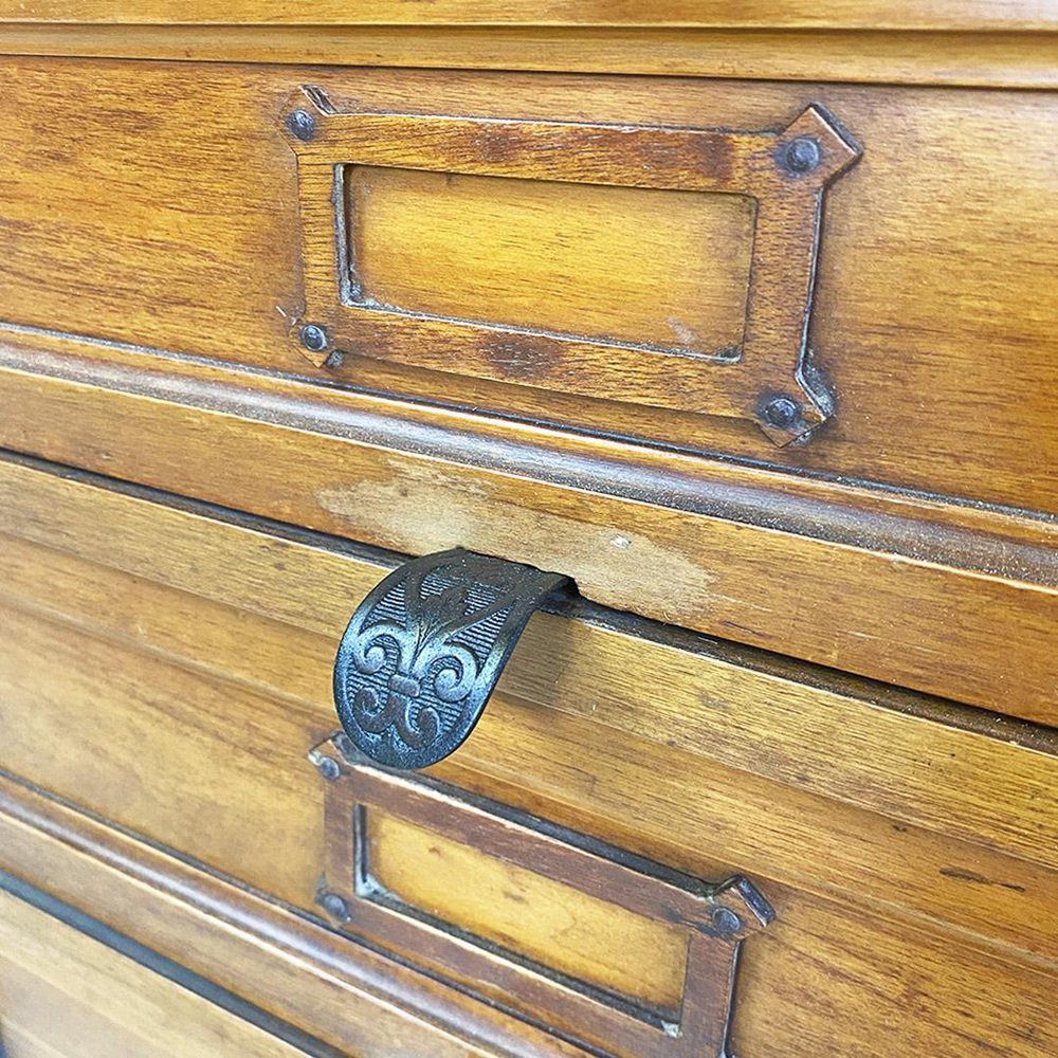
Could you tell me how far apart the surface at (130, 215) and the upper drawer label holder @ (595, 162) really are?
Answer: I get 9.0 centimetres.
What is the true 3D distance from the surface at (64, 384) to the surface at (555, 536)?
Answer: The distance is about 10.2 centimetres.
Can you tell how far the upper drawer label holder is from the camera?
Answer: The depth is 24.8 centimetres.
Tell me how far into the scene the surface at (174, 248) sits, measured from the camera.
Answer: Roughly 29.4 centimetres.
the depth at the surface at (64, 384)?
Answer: Looks like 31.6 centimetres.
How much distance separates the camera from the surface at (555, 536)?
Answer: Roughly 27.1 centimetres.
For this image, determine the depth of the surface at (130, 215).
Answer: 29.7 centimetres.
